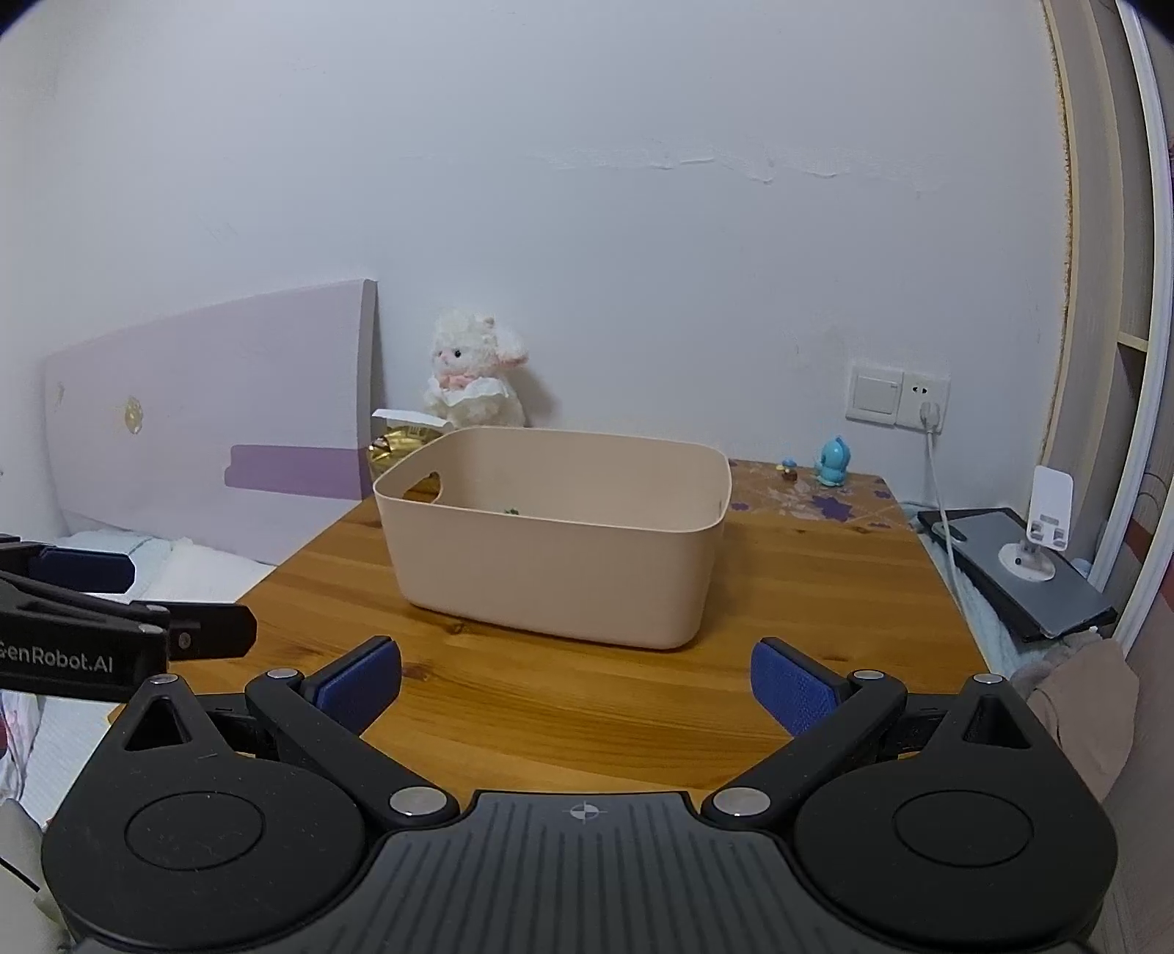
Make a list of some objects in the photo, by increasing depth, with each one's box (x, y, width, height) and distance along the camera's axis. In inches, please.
- beige plastic storage bin: [374, 427, 357, 222], 15.3 in
- white phone stand: [999, 466, 74, 116], 21.1 in
- white power outlet: [895, 371, 54, 61], 29.0 in
- blue figurine: [816, 436, 35, 51], 29.4 in
- small gold object: [368, 420, 74, 78], 29.8 in
- white light switch: [845, 367, 58, 58], 29.9 in
- white plush toy: [425, 310, 103, 117], 30.7 in

